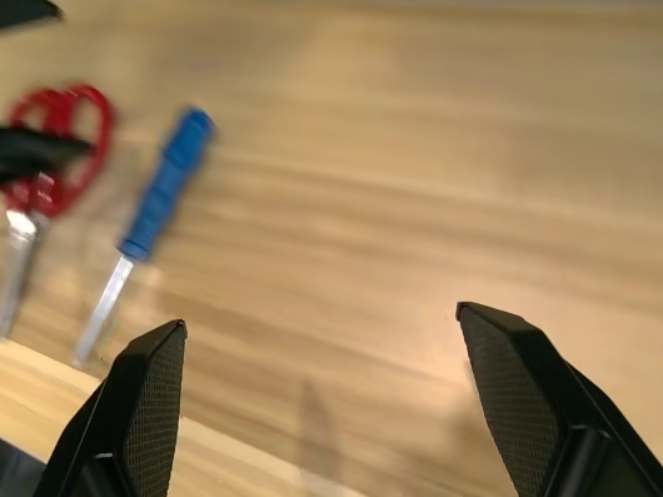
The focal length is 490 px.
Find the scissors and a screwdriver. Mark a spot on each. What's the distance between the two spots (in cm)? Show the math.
Scissors: pixel (36, 199), depth ~ 30.2 cm
Screwdriver: pixel (182, 157), depth ~ 26.0 cm
Offset across the image ~ 10.1 cm
Depth offset = 30.2 - 26.0 = 4.2 cm
Distance = sqrt(offset across the image**2 + depth offset**2) = sqrt(10.1**2 + 4.2**2) = 10.9 cm
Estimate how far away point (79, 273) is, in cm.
29.1
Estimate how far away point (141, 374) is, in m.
0.097
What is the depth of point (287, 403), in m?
0.238
